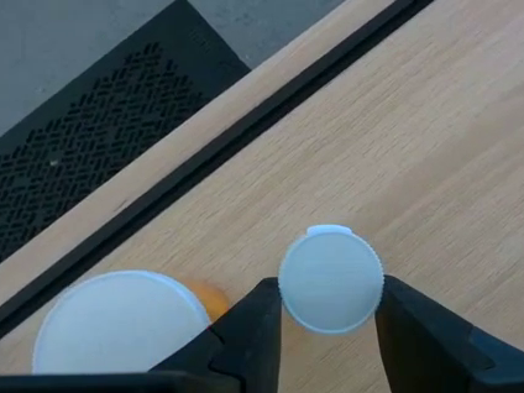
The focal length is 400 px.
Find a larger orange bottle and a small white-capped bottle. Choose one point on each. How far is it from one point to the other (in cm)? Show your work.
Larger orange bottle: pixel (119, 324), depth ≈ 9.9 cm
Small white-capped bottle: pixel (331, 278), depth ≈ 9.6 cm
Offset in the image plane ≈ 5.4 cm
Depth offset = 9.9 − 9.6 = 0.3 cm
Total distance = √(offset in the image plane² + depth offset²) = √(5.4² + 0.3²) = 5.4 cm
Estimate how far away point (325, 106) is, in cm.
17.6
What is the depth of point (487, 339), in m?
0.07
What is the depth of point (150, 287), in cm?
10.0
